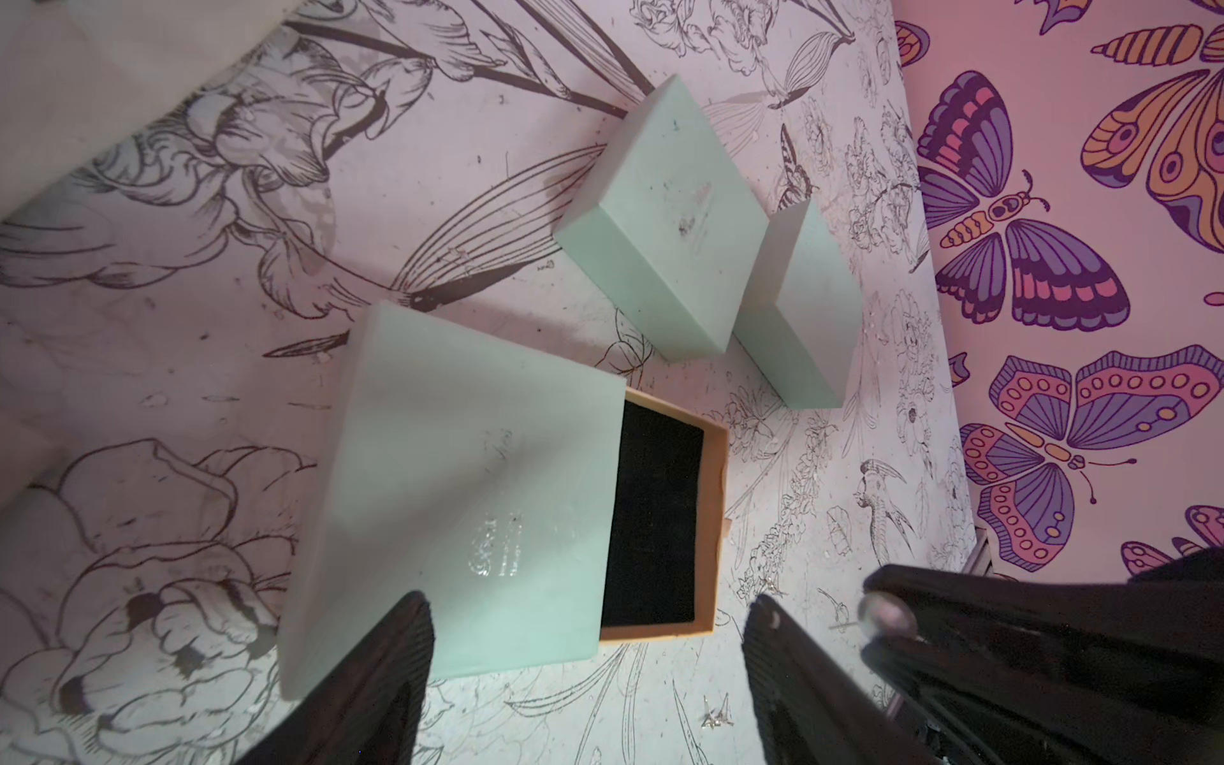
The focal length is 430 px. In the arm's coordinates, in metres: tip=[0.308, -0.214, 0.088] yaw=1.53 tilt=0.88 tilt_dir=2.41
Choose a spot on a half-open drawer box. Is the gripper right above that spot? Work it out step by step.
Half-open drawer box: pixel (463, 503)
Spot straight below the gripper: (503, 576)
Gap right in the picture ~ -0.014 m
Gap up in the picture ~ 0.021 m
Picture right, in the arm's axes = (cos(yaw), sin(yaw)) = (cos(1.53), sin(1.53)) = (0.041, 0.999)
Picture up, in the arm's axes = (-sin(yaw), cos(yaw)) = (-0.999, 0.041)
Move = gap right * picture right + gap up * picture up = -0.014 * (0.041, 0.999) + 0.021 * (-0.999, 0.041) = (-0.022, -0.013) m
Goal = tip + move = (0.308, -0.214) + (-0.022, -0.013) = (0.286, -0.227) m
Length of the move = sqrt((-0.022)**2 + (-0.013)**2) = 0.026 m
Lined up (within 0.02 m)? 0.026 >= 0.02, so no
